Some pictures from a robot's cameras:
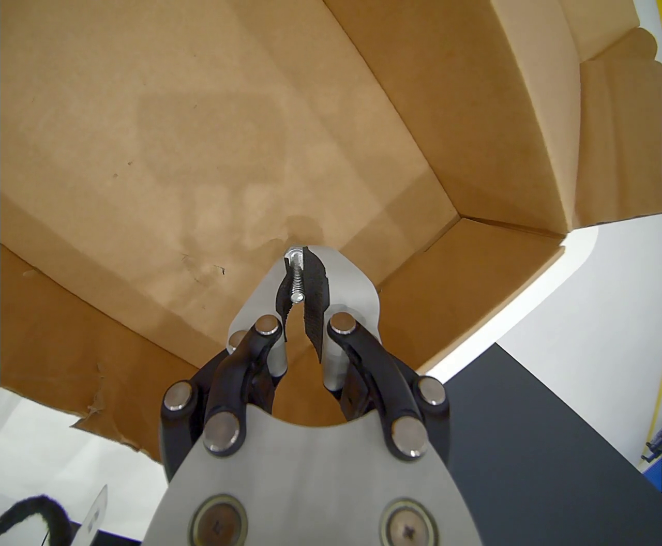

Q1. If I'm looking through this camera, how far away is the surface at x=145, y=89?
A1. 11.1 centimetres or so.

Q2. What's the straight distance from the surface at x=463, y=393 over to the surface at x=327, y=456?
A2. They're about 90.8 centimetres apart.

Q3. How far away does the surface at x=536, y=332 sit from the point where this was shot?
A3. Looks like 137.4 centimetres.

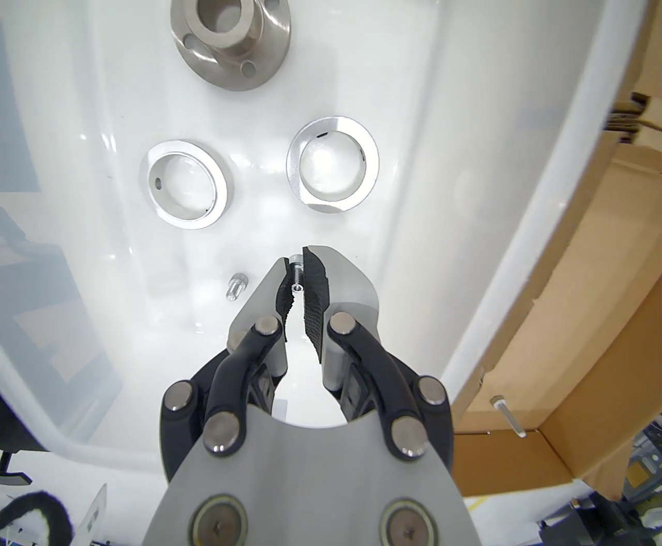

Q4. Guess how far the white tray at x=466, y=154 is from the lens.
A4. The white tray at x=466, y=154 sits about 14.2 centimetres away.

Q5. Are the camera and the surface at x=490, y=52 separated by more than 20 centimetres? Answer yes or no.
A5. No

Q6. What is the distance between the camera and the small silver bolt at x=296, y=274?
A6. Maybe 12.7 centimetres.

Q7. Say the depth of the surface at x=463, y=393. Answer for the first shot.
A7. 75.3 centimetres, roughly.

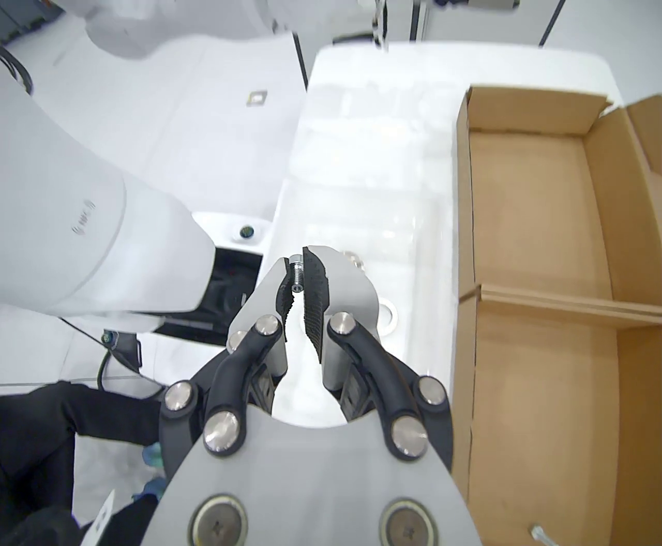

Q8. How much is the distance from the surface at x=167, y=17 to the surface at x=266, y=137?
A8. Looks like 114.5 centimetres.

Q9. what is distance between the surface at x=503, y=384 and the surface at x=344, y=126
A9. About 47.4 centimetres, straight-line.

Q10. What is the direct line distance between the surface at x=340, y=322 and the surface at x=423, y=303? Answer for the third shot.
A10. About 28.6 centimetres, straight-line.

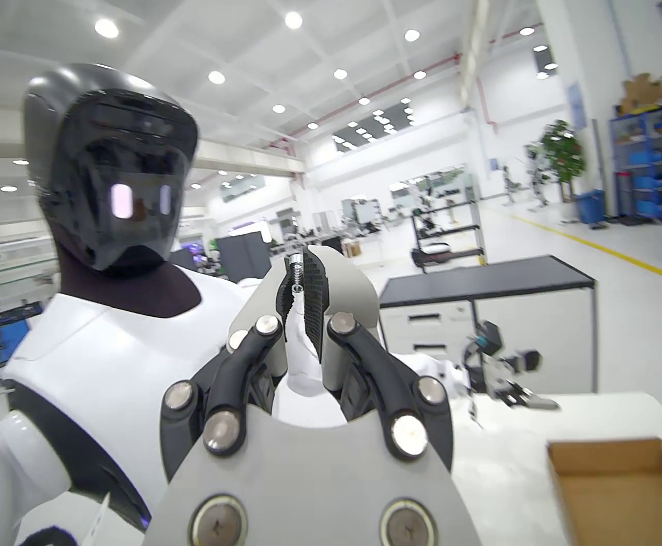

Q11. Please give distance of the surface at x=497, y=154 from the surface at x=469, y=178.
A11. Approximately 66.7 centimetres.

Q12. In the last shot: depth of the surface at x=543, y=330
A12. Approximately 81.4 centimetres.

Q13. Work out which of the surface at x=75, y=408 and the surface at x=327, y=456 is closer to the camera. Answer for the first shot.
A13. The surface at x=327, y=456 sits closer.

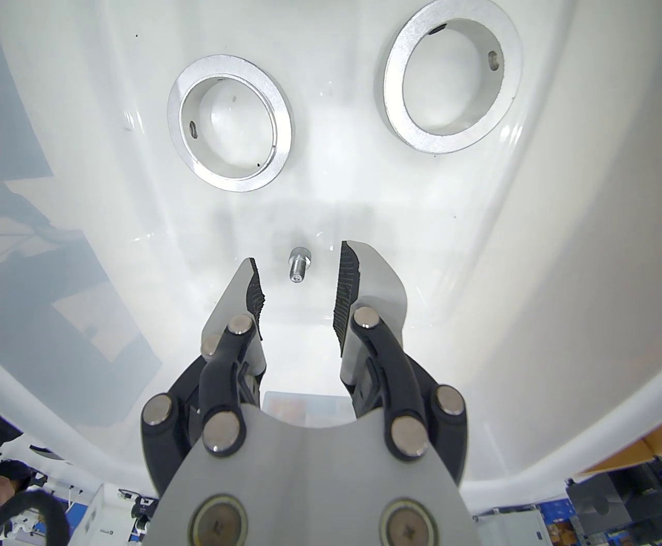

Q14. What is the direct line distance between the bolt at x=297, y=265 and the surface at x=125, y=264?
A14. I'd say 11.4 centimetres.

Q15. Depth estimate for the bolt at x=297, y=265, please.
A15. Looks like 13.7 centimetres.

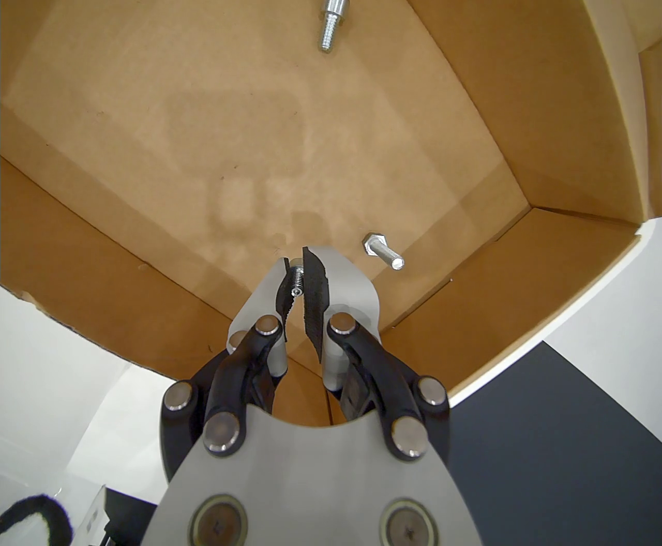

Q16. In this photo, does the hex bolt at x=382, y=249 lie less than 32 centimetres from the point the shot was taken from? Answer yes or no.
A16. Yes

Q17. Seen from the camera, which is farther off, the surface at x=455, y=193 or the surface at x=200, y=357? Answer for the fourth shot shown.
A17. The surface at x=455, y=193 sits farther back.

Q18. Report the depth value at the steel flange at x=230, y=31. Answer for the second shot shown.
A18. The depth is 9.8 centimetres.

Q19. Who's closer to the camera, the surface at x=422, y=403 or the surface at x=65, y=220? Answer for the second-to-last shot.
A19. The surface at x=422, y=403 is nearer.

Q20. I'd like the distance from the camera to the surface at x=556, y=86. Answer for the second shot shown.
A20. Maybe 12.1 centimetres.

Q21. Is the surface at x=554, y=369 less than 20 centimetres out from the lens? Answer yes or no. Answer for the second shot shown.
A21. No

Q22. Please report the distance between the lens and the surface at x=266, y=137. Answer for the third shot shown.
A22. About 141.2 centimetres from the camera.

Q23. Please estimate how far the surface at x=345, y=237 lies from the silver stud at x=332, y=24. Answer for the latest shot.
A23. Around 10.9 centimetres, point to point.

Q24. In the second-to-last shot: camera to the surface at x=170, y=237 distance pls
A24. The depth is 14.4 centimetres.

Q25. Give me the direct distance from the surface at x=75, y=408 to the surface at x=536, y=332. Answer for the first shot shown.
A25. Close to 190.7 centimetres.

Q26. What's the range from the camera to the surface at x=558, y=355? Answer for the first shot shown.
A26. Its depth is about 151.2 centimetres.

